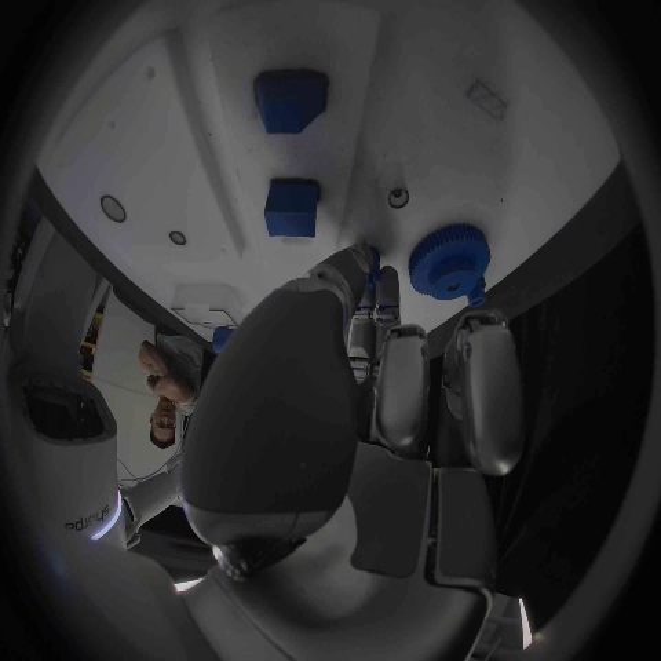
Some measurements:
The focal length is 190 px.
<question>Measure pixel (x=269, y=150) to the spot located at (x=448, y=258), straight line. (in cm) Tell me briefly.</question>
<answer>My estimate is 11 cm.</answer>
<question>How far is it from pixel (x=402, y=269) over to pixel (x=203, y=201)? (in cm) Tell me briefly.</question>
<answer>~14 cm</answer>
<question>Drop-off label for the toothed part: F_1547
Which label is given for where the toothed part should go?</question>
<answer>F_1547</answer>
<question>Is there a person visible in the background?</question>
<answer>Yes, on the left side.</answer>
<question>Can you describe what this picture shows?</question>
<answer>A wide-angle view from a robot's wrist shows its grey mechanical hand reaching toward a pale work surface with several blue parts on it, while a person appears upside down in the background.</answer>
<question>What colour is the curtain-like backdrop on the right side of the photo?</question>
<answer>The backdrop on the right is black.</answer>
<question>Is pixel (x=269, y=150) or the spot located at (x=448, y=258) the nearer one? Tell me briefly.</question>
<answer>That would be pixel (x=269, y=150).</answer>
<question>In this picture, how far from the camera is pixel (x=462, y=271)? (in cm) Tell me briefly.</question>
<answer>It's about 10 cm away.</answer>
